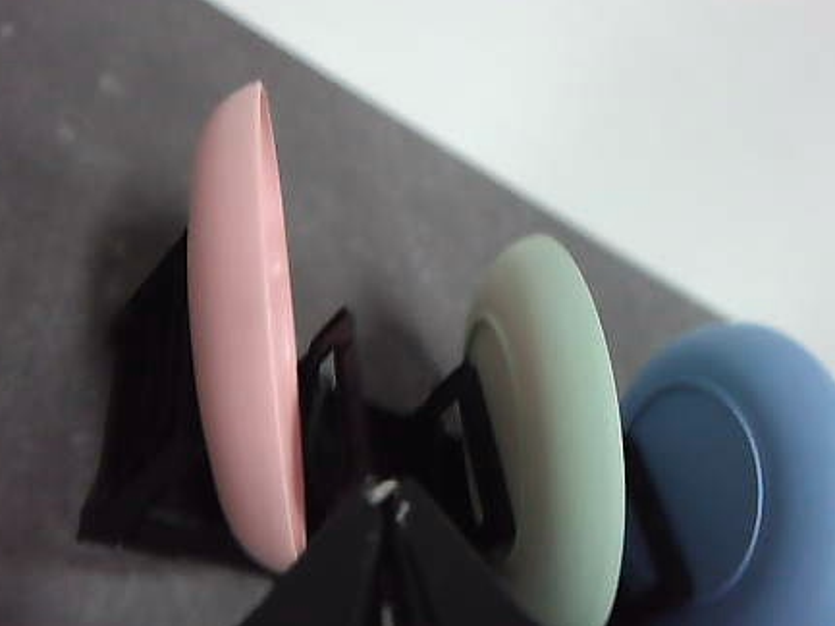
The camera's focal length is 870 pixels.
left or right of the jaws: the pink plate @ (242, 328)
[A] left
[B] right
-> [A]
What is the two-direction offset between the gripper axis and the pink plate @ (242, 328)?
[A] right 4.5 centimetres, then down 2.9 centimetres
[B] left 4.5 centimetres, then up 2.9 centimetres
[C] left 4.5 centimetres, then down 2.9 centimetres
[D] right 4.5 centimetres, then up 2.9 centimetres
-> [C]
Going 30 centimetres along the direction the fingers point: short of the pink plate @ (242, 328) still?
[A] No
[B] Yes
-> [A]
